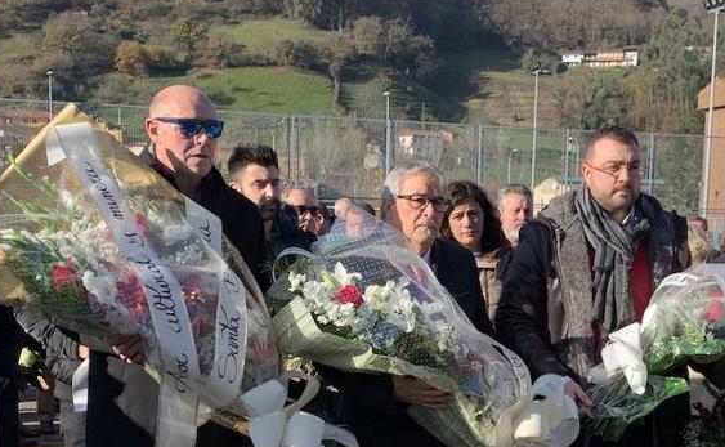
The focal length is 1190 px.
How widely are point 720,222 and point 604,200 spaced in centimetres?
2599

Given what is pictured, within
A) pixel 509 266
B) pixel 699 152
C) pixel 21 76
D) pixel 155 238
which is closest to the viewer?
pixel 155 238

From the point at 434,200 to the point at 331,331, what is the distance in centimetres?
91

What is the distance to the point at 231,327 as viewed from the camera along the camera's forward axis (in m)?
3.52

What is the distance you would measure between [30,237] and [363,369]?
1061 millimetres

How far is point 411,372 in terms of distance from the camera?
3694mm

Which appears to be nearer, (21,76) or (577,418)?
(577,418)

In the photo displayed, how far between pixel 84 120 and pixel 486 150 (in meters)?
24.7

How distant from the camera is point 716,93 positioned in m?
63.2

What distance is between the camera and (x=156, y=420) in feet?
11.9

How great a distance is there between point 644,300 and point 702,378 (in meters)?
0.35

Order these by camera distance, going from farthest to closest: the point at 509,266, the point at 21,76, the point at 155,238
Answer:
the point at 21,76
the point at 509,266
the point at 155,238

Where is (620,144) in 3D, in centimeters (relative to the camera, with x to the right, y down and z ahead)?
(92, -28, 422)

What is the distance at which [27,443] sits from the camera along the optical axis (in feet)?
31.9

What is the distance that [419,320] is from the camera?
3.70 metres

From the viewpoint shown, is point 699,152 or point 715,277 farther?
point 699,152

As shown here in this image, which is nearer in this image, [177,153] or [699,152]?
[177,153]

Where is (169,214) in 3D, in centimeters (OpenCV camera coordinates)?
(-57, -2, 360)

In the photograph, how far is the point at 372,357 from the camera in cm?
364

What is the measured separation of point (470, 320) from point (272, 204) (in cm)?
230

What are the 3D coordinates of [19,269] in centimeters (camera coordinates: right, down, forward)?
(-92, 13, 329)

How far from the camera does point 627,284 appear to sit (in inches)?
165

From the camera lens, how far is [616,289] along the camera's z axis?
13.8 feet
